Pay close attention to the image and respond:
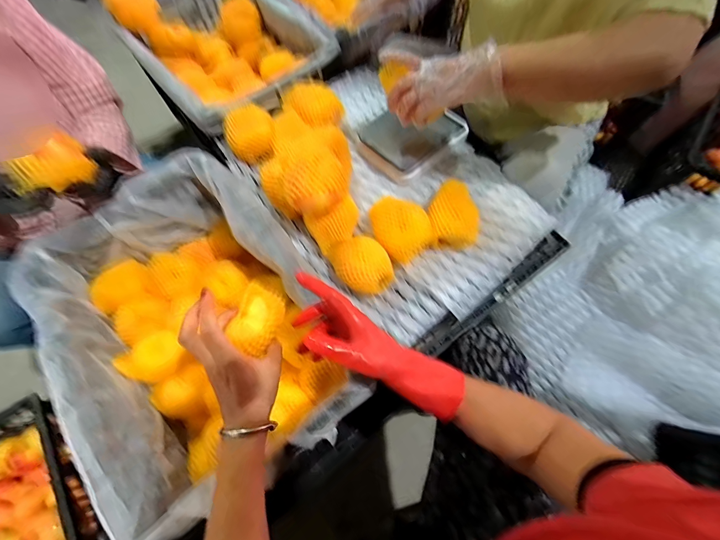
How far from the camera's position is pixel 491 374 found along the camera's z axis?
42.8cm

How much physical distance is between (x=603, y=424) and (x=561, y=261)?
0.421m

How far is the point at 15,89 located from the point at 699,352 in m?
1.435

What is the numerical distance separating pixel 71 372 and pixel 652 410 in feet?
3.745

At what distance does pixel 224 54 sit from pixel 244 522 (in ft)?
3.362

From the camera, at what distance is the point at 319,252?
0.547 meters

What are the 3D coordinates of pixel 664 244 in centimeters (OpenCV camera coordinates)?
(72.3, -6.1, 74.7)

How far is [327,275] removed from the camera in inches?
20.75

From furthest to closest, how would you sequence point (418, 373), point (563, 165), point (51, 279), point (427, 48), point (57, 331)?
1. point (427, 48)
2. point (563, 165)
3. point (51, 279)
4. point (57, 331)
5. point (418, 373)

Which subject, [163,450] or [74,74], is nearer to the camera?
[163,450]

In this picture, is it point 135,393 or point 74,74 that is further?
point 74,74

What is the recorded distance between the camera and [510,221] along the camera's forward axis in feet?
1.762

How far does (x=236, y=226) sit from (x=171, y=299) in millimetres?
218

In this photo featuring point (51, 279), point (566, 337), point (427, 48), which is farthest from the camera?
point (427, 48)

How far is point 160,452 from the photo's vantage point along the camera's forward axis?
17.83 inches

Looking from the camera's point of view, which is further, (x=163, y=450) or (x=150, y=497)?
(x=163, y=450)

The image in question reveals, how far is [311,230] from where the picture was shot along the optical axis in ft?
1.768

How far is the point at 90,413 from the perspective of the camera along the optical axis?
413 millimetres

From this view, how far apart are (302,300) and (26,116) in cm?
62.1

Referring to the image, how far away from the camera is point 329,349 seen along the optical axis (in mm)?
339

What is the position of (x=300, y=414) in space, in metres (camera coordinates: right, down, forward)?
(-0.094, 0.227, 0.494)

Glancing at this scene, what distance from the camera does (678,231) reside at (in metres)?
0.747

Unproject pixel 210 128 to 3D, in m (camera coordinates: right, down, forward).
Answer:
(-0.306, -0.289, 0.645)
